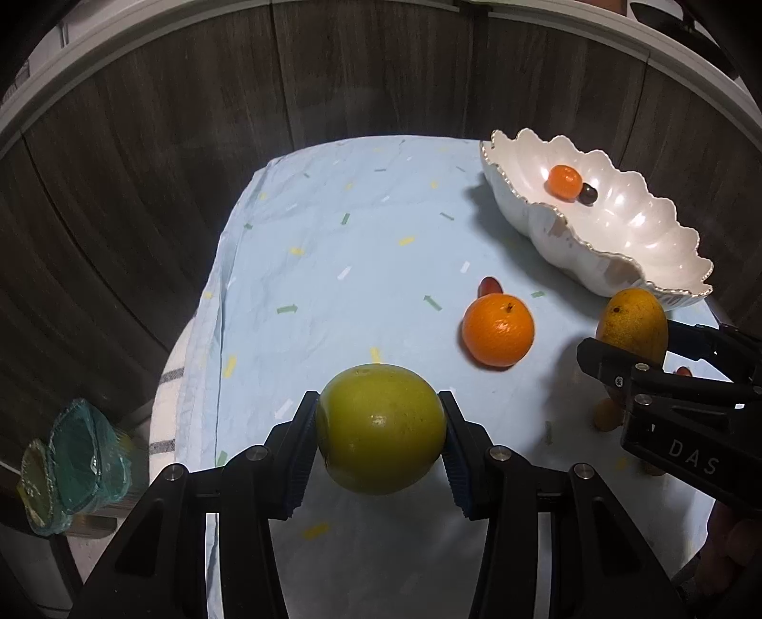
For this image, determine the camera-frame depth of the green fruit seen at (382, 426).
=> 3.1 inches
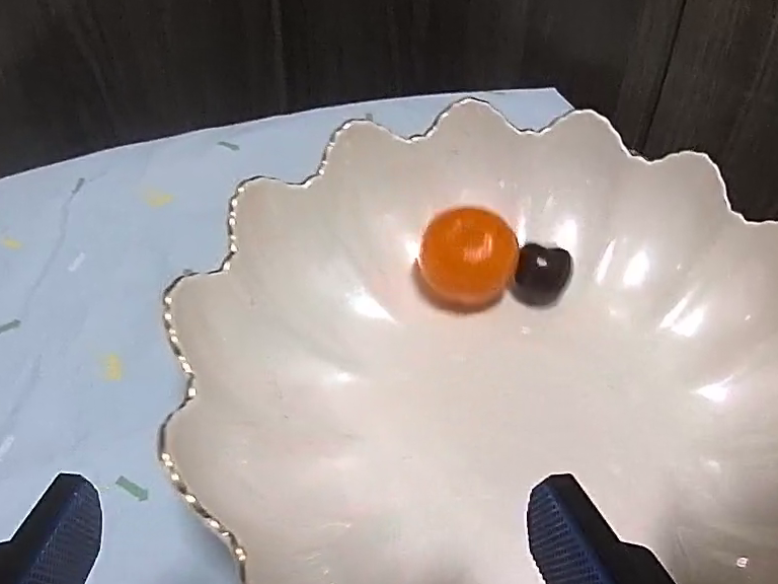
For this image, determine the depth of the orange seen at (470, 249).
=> 10.4 inches
